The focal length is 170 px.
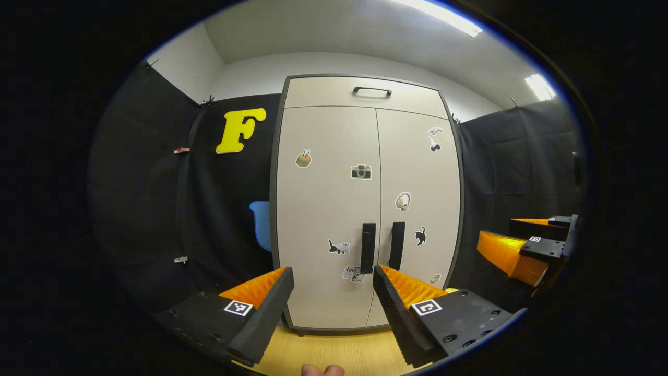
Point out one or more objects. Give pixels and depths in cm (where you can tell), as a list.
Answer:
- cabinet (365, 203): 38.6 cm
- floor (334, 350)

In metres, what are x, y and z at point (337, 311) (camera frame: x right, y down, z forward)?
(0.016, 0.408, 0.379)

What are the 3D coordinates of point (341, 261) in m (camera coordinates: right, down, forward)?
(0.024, 0.197, 0.382)

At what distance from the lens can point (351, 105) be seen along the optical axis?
40.3cm

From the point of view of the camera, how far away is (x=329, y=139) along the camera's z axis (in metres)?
0.395

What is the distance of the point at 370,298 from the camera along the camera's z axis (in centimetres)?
37.9

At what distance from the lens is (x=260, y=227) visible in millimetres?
774

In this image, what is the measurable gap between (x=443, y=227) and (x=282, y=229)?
0.432 metres

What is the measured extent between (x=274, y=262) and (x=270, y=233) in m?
0.093

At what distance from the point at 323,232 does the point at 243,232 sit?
607 millimetres

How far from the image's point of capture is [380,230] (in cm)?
38.4

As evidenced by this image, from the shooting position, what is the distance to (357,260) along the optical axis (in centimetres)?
38.2

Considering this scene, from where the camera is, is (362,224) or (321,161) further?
(321,161)

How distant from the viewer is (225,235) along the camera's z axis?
2.480ft

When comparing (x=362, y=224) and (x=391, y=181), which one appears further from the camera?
(x=391, y=181)

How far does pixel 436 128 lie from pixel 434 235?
1.161ft

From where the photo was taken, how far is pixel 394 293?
0.293 ft

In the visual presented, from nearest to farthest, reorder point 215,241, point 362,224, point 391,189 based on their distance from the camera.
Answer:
point 362,224 → point 391,189 → point 215,241
